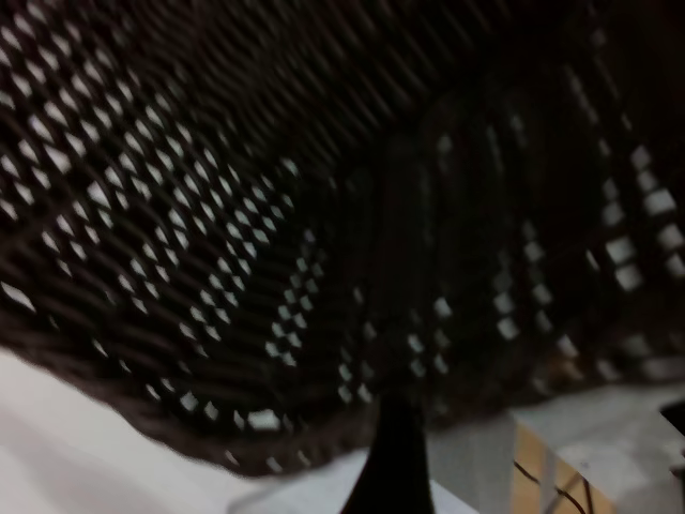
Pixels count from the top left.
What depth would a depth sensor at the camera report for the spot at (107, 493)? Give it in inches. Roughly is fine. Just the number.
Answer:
20
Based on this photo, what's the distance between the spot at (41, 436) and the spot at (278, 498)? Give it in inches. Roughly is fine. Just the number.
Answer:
7
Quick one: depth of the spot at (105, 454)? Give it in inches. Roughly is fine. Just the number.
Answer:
18
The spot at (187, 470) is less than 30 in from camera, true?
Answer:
yes
